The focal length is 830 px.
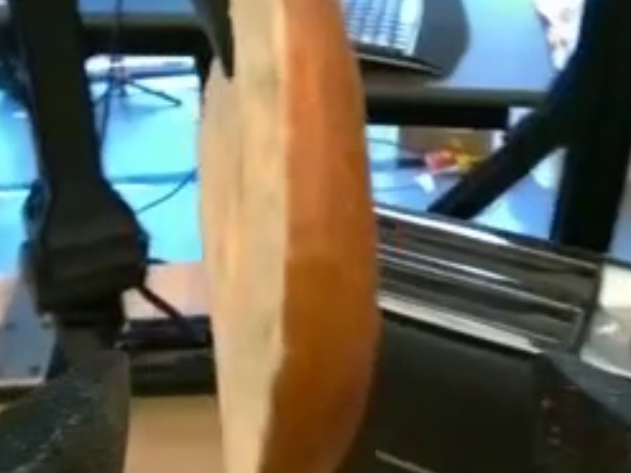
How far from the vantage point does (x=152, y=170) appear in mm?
2783

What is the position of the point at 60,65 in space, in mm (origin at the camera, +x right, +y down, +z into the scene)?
(-158, -105, 498)

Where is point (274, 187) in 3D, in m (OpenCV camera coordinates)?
(-0.006, -0.007, 0.121)

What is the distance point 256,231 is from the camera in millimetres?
131

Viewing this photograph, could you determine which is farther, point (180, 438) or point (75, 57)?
point (180, 438)

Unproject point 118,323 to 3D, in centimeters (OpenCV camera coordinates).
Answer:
(-15.3, 6.7, 62.9)

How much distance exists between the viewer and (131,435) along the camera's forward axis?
59.8cm

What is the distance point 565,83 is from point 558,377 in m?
0.479

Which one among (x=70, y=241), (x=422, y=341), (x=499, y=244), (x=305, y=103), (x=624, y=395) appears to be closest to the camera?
(x=624, y=395)

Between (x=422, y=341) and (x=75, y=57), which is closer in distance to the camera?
(x=422, y=341)

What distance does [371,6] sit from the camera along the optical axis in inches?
44.80

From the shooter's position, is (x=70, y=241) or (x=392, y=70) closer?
(x=70, y=241)

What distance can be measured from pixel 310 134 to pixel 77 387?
49 mm

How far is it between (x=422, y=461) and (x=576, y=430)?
36.7 centimetres

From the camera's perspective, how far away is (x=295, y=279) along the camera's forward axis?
0.116m

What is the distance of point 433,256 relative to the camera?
1.559ft

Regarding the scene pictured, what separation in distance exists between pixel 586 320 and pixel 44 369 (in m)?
0.404

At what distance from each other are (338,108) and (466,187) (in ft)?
1.519

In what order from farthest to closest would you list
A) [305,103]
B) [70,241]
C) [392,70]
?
[392,70] → [70,241] → [305,103]

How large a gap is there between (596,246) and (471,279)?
15.5cm

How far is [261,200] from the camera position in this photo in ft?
0.422

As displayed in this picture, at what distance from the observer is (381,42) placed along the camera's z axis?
1.033 meters

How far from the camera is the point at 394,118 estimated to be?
38.69 inches
